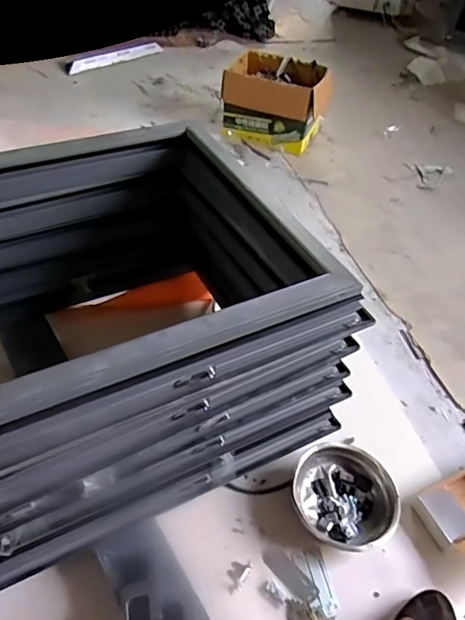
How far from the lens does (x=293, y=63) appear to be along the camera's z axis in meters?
1.790

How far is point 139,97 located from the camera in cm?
207.6

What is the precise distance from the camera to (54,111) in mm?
1882

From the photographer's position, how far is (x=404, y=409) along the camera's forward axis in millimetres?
1068

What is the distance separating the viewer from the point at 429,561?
0.868 m

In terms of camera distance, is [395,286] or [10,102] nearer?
[395,286]

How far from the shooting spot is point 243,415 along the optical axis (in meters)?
0.733

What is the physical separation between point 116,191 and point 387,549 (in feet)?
2.743

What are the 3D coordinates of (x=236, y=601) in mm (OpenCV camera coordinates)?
(7, 457, 773)

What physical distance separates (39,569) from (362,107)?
217.1 centimetres

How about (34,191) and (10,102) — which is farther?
(10,102)

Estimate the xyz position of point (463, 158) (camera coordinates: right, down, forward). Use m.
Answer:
(0.869, -0.570, 1.860)

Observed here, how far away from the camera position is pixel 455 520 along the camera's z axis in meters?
0.843

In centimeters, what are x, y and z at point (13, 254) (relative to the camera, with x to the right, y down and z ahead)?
(-43.4, -11.0, 97.7)

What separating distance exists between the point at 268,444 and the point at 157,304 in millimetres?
476

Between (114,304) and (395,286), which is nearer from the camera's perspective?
(114,304)

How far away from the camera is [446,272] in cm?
142.0

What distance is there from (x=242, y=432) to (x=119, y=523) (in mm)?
237

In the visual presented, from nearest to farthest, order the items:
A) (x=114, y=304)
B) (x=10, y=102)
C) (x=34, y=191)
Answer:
(x=34, y=191) < (x=114, y=304) < (x=10, y=102)

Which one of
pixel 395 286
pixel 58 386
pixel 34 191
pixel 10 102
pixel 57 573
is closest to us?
pixel 58 386

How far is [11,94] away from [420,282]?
165.7 centimetres

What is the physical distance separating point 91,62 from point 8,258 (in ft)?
5.136

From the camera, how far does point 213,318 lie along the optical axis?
597 mm
